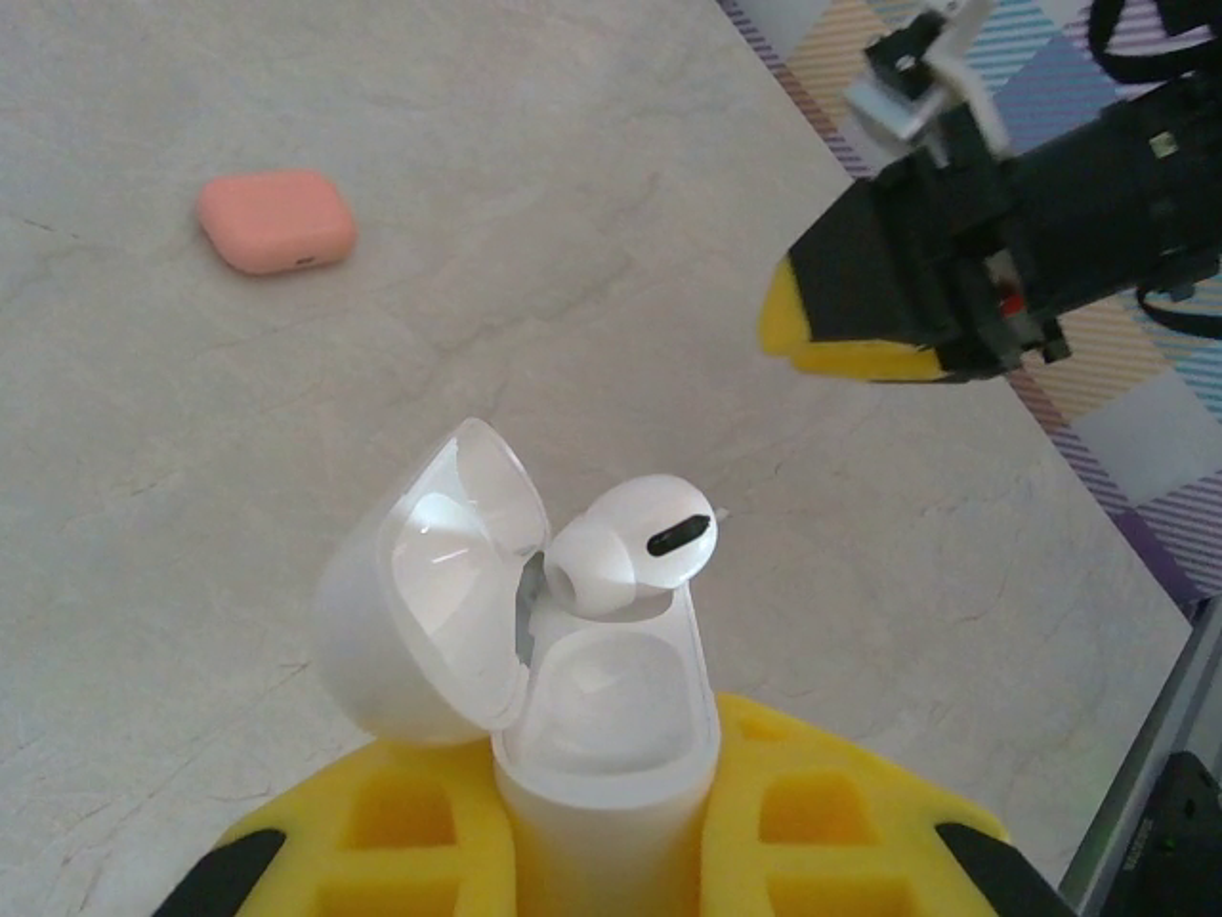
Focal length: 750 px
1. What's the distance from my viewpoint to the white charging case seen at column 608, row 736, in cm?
7 cm.
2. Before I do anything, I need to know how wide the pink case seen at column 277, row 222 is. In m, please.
0.06 m.
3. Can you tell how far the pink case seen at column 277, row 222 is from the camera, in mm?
307 mm.
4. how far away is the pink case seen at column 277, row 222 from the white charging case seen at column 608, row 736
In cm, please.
30 cm.
